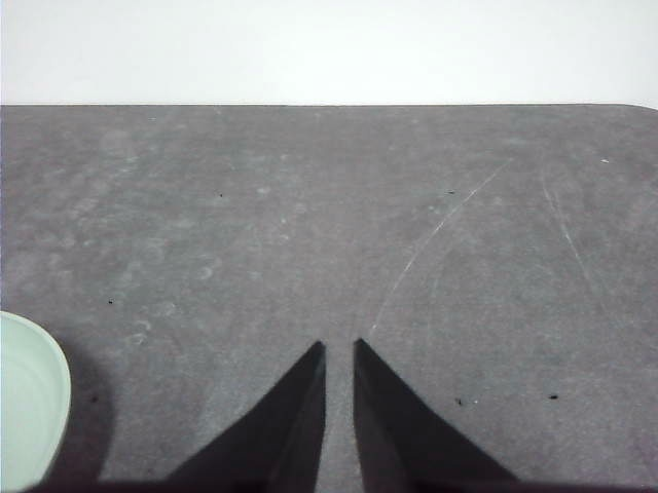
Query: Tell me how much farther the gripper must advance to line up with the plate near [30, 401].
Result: 3.6 in
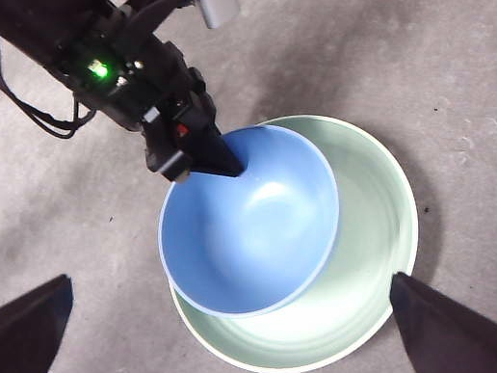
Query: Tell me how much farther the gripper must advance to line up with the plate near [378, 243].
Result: 6.9 in
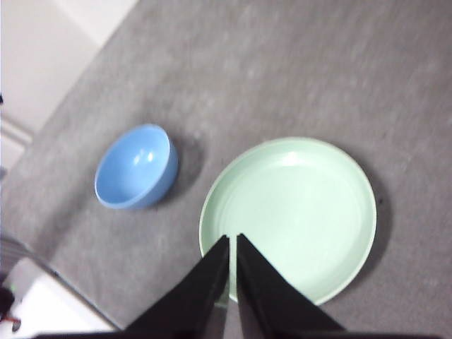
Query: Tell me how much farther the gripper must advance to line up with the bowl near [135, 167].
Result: 15.1 in
